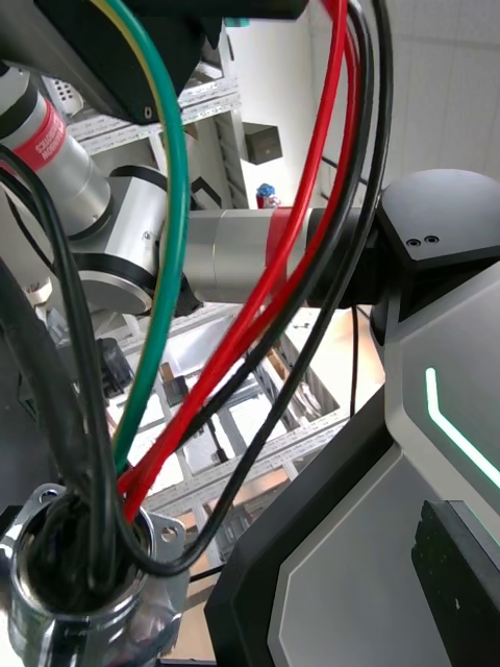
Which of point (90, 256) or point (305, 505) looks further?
point (90, 256)

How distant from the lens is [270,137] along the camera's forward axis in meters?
2.38

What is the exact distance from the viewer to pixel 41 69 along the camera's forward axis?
149mm

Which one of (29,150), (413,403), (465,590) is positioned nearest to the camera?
(465,590)

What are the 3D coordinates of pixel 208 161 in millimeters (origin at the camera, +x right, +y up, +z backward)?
(-250, 1136, -2705)

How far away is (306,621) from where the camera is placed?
0.526 ft

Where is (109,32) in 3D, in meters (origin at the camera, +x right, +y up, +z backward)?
(-0.043, 0.095, -0.128)

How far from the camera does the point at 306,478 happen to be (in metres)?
0.21

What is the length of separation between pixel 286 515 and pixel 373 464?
0.05m

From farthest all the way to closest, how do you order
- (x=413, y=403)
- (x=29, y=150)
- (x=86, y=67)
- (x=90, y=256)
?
(x=90, y=256) > (x=29, y=150) > (x=413, y=403) > (x=86, y=67)

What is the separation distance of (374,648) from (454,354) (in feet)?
0.39

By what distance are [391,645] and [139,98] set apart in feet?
0.71

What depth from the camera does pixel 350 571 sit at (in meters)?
0.16

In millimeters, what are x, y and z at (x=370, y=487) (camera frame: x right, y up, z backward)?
(54, -68, -177)

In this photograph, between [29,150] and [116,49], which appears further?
[29,150]

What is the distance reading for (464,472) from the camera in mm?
147

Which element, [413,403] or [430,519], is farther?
[413,403]

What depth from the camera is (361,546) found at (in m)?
0.17

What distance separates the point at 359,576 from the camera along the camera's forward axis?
0.529 ft

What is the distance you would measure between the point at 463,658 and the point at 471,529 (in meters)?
0.03

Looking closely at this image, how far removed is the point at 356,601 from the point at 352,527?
0.087ft

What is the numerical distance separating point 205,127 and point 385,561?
2.81 m

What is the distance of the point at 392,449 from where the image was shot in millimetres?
185
